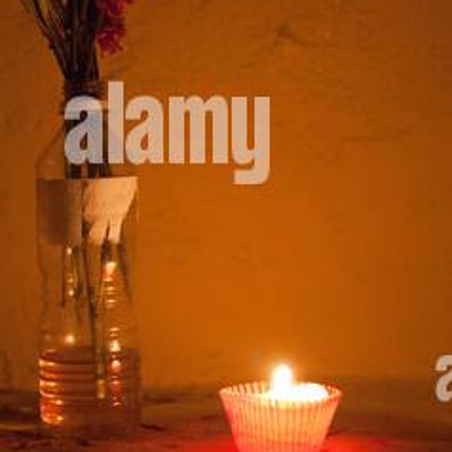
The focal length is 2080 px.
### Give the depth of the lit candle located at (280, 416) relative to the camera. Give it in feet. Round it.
4 ft.

